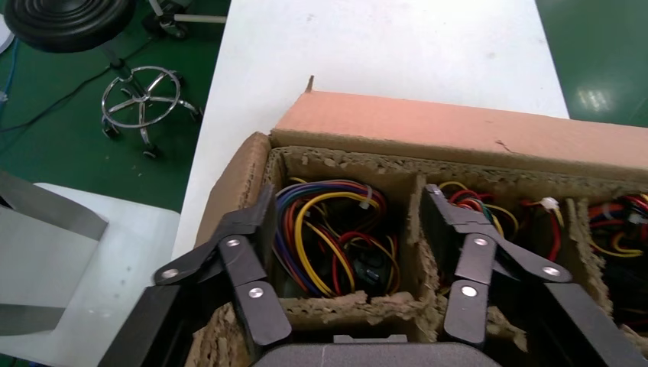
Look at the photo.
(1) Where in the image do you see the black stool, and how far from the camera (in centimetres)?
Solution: column 69, row 19, 88.8 cm
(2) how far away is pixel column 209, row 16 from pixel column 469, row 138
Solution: 156.9 cm
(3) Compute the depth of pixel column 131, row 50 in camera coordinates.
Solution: 156.1 cm
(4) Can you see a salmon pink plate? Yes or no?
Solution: no
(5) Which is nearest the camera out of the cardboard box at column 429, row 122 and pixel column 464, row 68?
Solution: the cardboard box at column 429, row 122
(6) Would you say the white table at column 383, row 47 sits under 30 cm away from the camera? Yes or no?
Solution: no
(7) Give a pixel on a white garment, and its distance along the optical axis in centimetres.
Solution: no white garment in view
